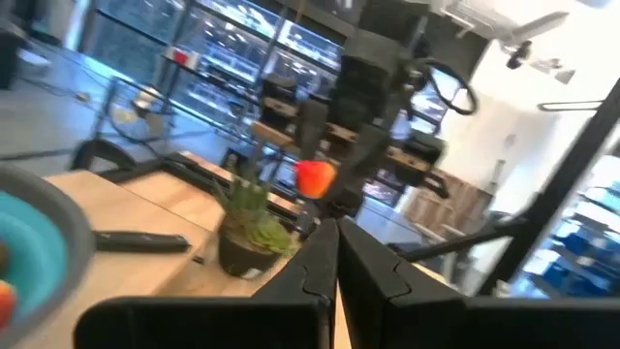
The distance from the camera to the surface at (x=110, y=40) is 14.2 feet.
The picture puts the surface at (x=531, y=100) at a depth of 12.7 feet.
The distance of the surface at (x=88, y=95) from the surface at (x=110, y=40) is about 4.8 feet.
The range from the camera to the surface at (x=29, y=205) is 0.7 feet.
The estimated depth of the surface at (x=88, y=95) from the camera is 11.1 feet.
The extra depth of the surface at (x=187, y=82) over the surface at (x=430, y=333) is 13.6 feet.
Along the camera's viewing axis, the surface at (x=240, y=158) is 7.9 feet out.
